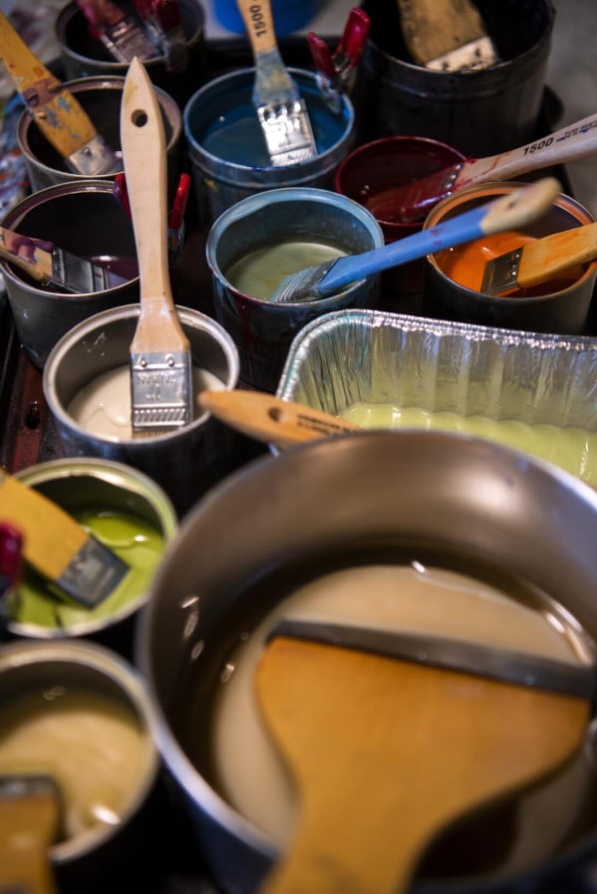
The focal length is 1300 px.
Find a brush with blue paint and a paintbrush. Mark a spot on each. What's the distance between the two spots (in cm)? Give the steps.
Brush with blue paint: pixel (420, 244), depth ≈ 66.0 cm
Paintbrush: pixel (152, 257), depth ≈ 69.9 cm
Gap in the image plane ≈ 14.1 cm
Depth gap = 69.9 - 66.0 = 3.9 cm
Total distance = √(gap in the image plane² + depth gap²) = √(14.1² + 3.9²) = 14.6 cm
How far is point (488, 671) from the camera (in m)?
0.554
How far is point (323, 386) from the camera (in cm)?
71.2
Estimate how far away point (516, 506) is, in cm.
60.7
